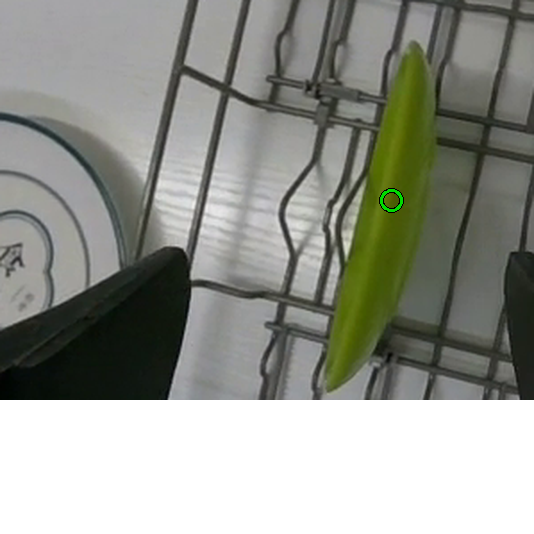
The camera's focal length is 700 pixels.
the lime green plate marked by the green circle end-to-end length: 12.1 cm.
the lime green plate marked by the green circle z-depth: 24.1 cm.
